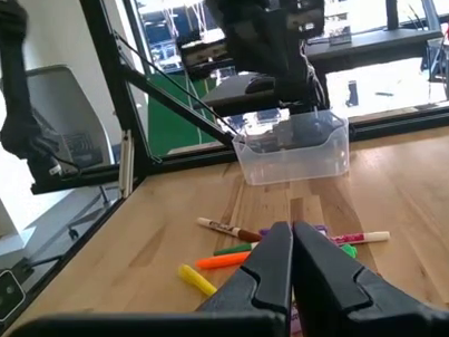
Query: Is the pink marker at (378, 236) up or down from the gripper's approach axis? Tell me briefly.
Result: Move the gripper down.
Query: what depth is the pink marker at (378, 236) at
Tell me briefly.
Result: 41.2 centimetres from the camera.
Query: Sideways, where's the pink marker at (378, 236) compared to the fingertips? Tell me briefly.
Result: I'd say 12.4 centimetres right.
